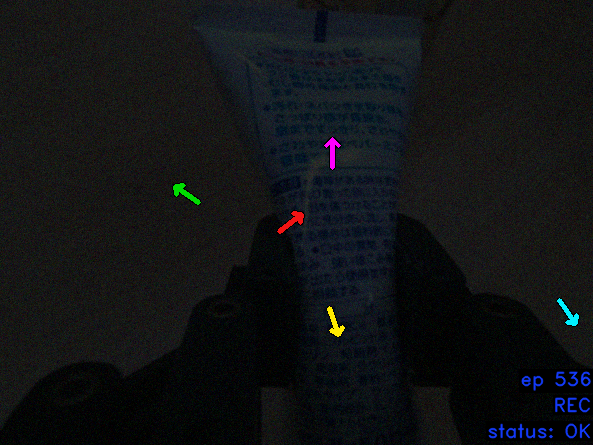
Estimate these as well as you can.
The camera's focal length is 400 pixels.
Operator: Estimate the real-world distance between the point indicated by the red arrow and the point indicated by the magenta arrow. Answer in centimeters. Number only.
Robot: 1.9
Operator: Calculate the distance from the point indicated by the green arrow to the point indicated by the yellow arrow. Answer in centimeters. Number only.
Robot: 18.7
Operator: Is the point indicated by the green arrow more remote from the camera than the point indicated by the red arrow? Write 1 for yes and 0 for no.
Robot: 1
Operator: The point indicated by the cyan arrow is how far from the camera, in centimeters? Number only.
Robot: 22.4
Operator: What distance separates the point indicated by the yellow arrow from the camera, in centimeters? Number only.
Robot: 8.7
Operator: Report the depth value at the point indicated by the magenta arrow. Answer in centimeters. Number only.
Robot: 9.3
